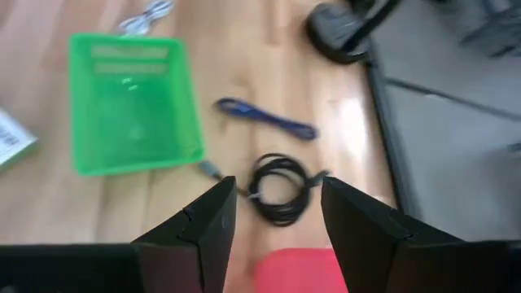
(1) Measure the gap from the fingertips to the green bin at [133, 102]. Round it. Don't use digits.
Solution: Twenty-seven centimetres
